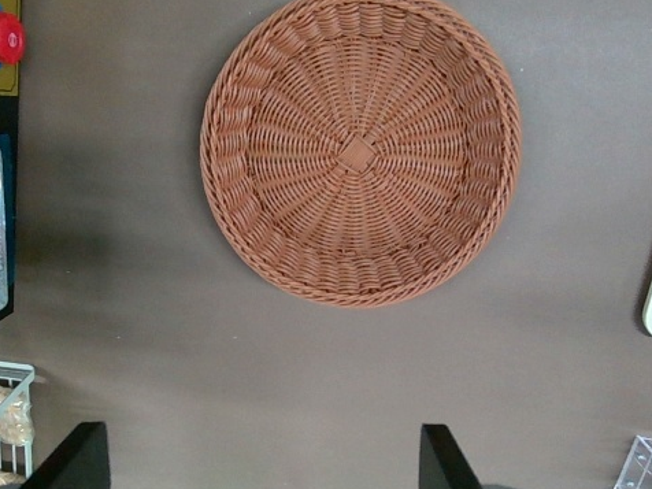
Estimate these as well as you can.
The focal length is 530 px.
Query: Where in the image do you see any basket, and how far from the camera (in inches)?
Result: (360, 143), 20.9 in
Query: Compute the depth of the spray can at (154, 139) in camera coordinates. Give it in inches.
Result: not in frame
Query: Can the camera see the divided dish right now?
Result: nope
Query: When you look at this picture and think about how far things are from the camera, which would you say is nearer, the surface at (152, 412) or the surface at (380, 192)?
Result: surface at (380, 192)
